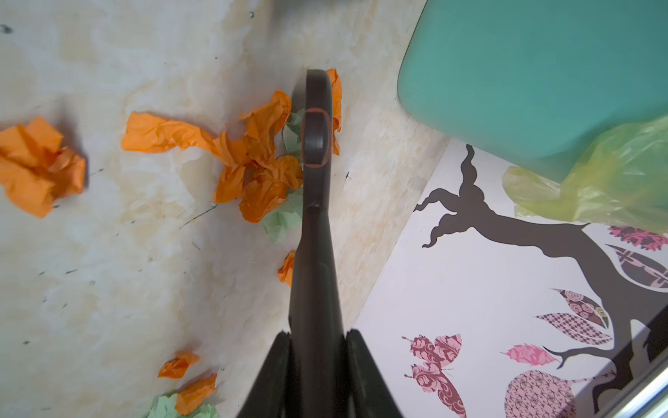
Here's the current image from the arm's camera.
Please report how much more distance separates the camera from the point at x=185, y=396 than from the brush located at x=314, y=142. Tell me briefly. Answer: Estimated 17.6 cm.
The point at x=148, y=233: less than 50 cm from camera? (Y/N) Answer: Y
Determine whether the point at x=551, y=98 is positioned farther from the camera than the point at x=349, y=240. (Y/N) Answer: N
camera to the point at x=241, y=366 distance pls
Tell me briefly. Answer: The camera is 39.4 cm from the point at x=241, y=366.
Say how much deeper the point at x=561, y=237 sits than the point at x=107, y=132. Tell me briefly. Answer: Estimated 33.7 cm.
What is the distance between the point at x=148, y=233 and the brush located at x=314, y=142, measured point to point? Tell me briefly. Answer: Close to 15.8 cm.
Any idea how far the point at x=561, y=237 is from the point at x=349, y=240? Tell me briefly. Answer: Roughly 38.6 cm.
